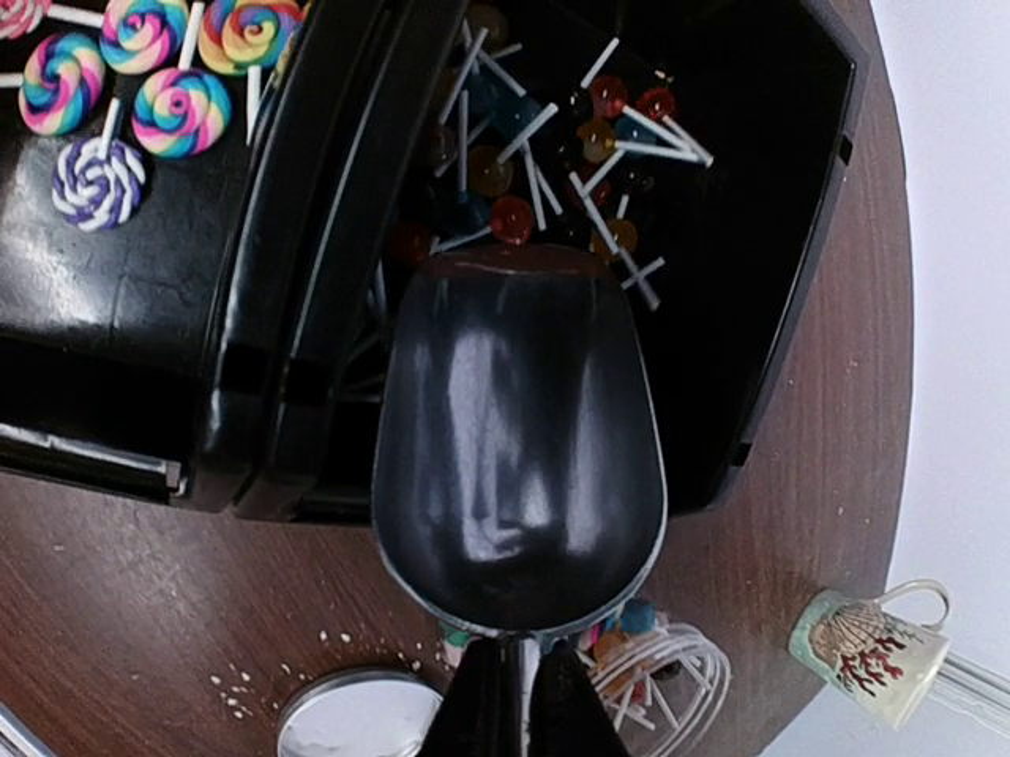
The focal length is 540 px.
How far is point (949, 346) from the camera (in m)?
0.407
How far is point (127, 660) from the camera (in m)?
0.154
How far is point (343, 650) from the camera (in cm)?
20.0
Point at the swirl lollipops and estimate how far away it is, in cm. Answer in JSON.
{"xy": [180, 112], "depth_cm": 10.4}
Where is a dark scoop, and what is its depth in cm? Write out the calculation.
Pixel: (519, 443)
Edge pixels: (377, 437), (660, 444)
Size in the image = √((660 − 377)² + (444 − 437)²) = 283 px
Physical size ≈ 6.0 cm
Depth = focal length × physical size / size in the image = 540 × 6.0 / 283 = 11.4 cm
